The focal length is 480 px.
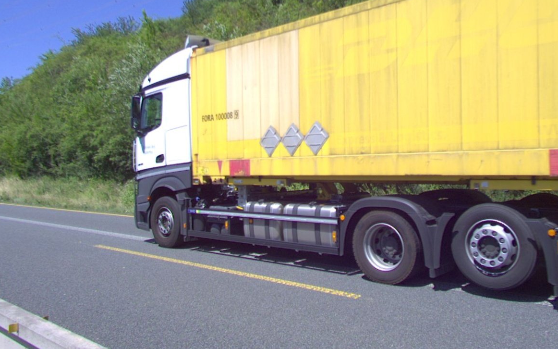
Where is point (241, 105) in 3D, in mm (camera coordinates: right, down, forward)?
(-594, -1073, 7767)

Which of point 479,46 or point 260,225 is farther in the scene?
point 260,225

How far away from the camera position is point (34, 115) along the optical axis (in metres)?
34.1

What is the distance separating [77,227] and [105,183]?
1226 cm

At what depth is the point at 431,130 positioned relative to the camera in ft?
17.8

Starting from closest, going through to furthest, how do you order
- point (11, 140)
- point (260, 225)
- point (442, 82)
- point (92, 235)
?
point (442, 82), point (260, 225), point (92, 235), point (11, 140)

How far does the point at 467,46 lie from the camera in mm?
5177

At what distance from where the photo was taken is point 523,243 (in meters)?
4.79

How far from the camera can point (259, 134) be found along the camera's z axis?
7436 millimetres

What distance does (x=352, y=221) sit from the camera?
20.7 feet

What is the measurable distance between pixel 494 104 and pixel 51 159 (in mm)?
30746

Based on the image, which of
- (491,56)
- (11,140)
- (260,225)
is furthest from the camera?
(11,140)

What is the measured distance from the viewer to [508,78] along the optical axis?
16.0 feet

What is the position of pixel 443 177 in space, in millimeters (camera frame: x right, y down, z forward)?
(1927, 34, 5503)

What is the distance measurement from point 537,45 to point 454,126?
3.72ft

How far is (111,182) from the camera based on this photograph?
2550 cm

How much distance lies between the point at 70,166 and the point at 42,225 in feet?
46.8

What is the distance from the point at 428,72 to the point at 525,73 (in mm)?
1068

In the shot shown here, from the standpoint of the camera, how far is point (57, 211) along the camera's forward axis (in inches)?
789

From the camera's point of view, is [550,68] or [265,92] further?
[265,92]

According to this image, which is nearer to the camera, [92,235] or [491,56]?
[491,56]

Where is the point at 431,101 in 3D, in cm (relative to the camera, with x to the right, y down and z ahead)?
(176, -81, 542)

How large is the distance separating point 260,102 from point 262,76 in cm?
39
